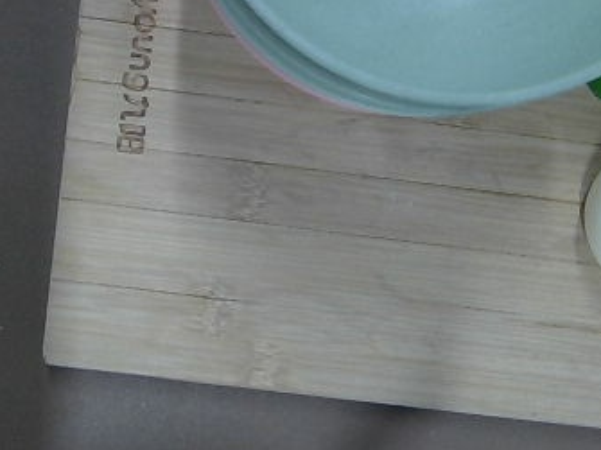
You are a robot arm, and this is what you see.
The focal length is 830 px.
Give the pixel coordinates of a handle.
not in this picture
